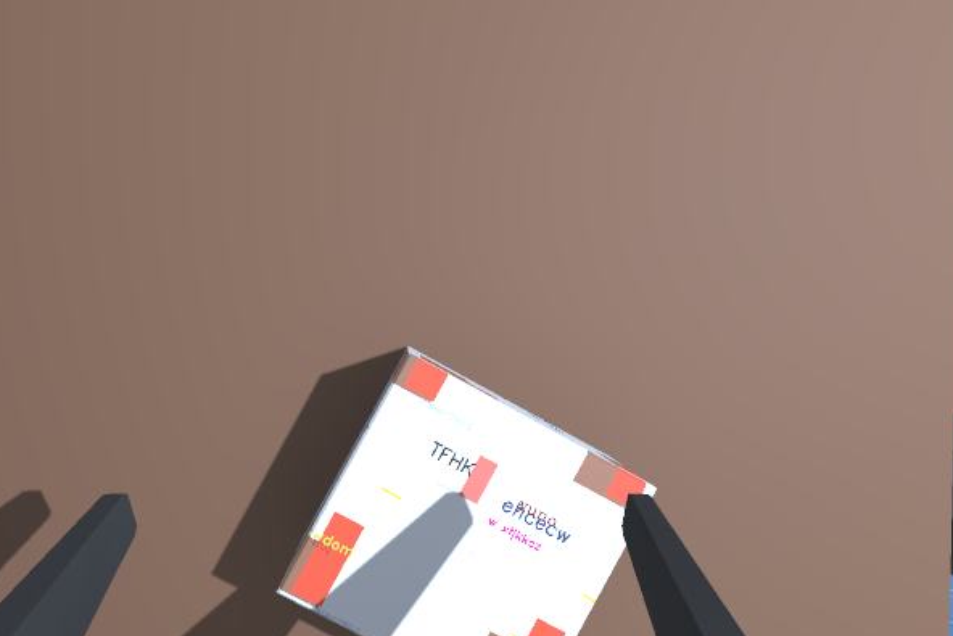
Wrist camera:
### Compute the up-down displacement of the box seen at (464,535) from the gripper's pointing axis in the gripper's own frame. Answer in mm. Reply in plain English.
On the wrist cam picture, the box is away from where the fingers aim, vertically, by 38 mm down.

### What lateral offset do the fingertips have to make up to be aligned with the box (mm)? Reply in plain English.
Taken left-right from the claw, the box is located 19 mm right.

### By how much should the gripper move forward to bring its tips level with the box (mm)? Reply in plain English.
The approach-axis offset between the TCP and the box is 30 mm.

